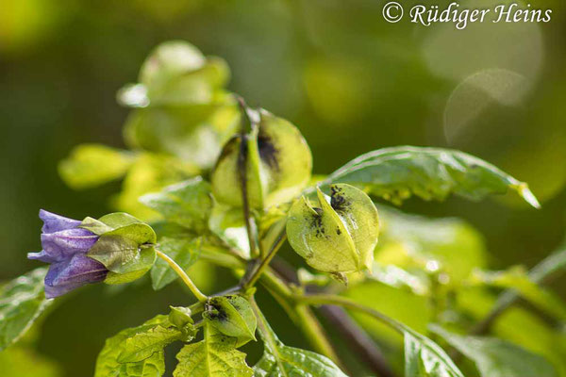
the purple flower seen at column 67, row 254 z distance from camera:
238 millimetres
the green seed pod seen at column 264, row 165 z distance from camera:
282 millimetres
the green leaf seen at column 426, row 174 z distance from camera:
289 millimetres
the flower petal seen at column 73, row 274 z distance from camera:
237 millimetres
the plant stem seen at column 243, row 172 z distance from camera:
276 millimetres
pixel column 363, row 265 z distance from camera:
245 millimetres
